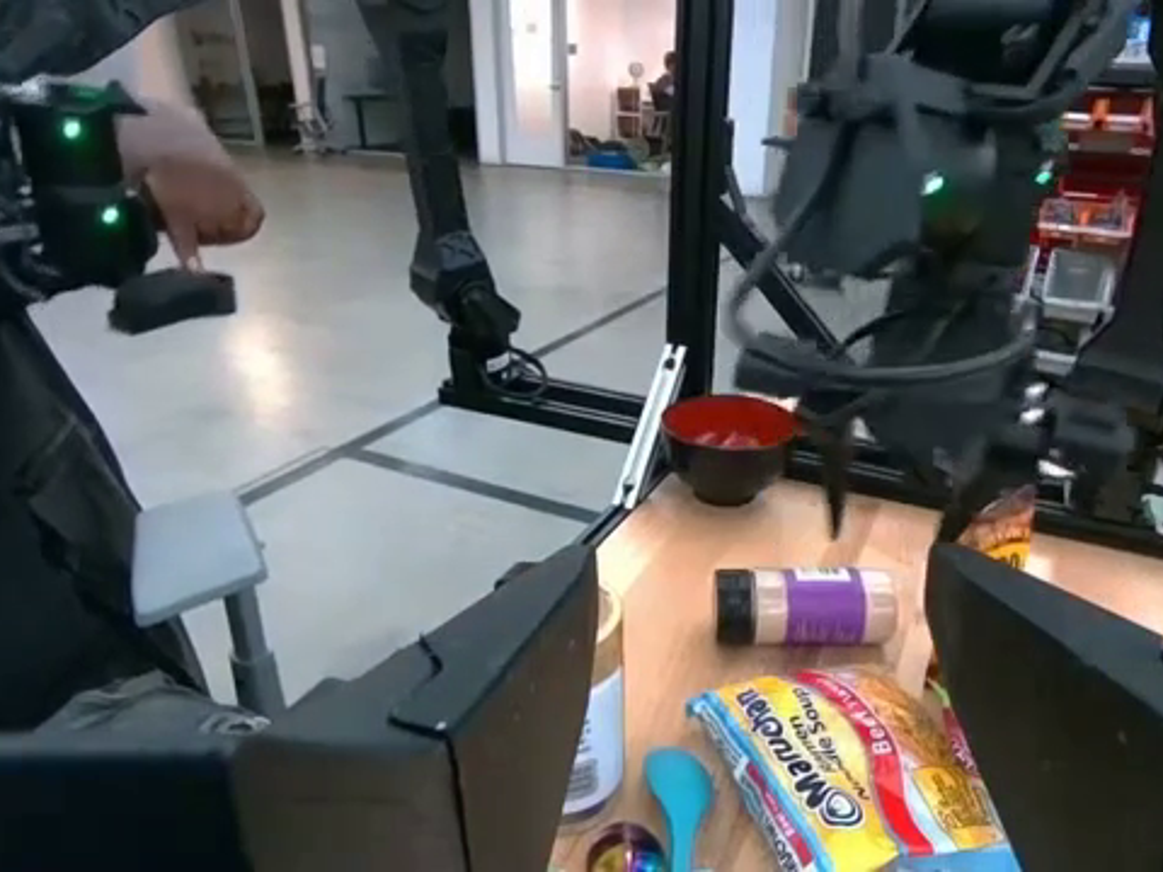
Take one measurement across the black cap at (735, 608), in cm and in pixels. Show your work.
Real span ≈ 4.4 cm
Endpoints: (735, 570), (735, 643)
Apparent span = 643 − 570 = 73 px
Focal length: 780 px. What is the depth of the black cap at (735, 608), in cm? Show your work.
Depth = focal length × real span ÷ apparent span = 780 × 4.4 ÷ 73 = 47.0 cm
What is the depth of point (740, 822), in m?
0.373
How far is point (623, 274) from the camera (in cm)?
414.0
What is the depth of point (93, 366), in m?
3.061
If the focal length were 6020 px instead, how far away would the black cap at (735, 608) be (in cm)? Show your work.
Depth = focal length × real span ÷ apparent span = 6020 × 4.4 ÷ 73 = 362.8 cm
